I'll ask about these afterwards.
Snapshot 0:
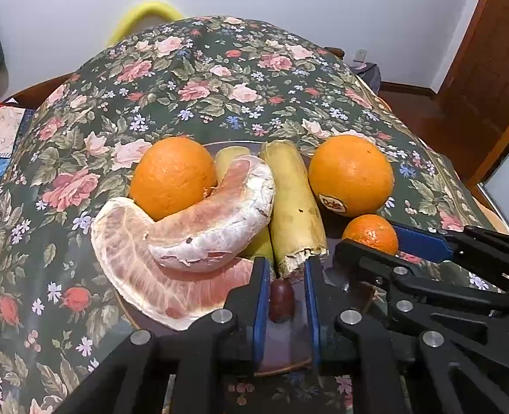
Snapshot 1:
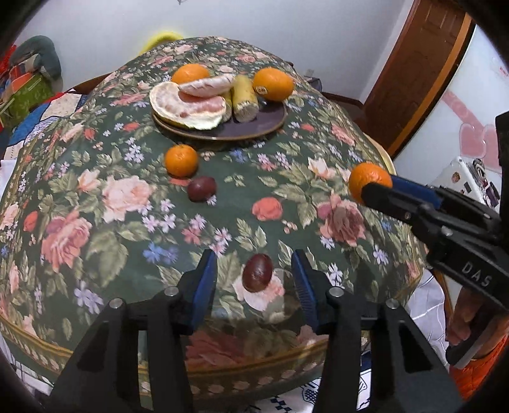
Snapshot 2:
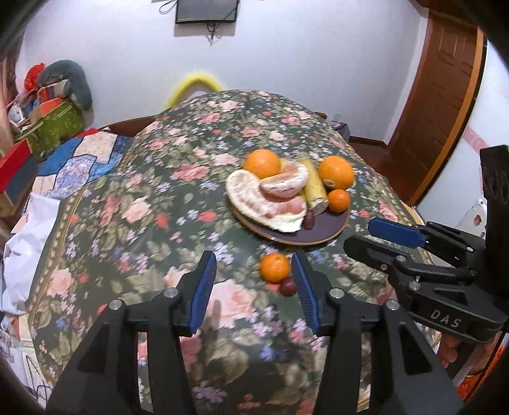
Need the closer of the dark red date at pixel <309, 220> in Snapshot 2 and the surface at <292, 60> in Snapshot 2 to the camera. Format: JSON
{"value": "dark red date at pixel <309, 220> in Snapshot 2"}
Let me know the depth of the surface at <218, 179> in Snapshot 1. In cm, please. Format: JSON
{"value_cm": 18.7}
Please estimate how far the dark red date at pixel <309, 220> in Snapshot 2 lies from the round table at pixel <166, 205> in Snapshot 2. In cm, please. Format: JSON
{"value_cm": 20.0}
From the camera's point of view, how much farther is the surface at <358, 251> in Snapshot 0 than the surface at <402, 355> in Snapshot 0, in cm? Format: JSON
{"value_cm": 8.1}
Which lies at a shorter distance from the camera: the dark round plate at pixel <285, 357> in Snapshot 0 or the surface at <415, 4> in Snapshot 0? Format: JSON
{"value": "dark round plate at pixel <285, 357> in Snapshot 0"}
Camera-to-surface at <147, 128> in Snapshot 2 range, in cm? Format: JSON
{"value_cm": 53.7}
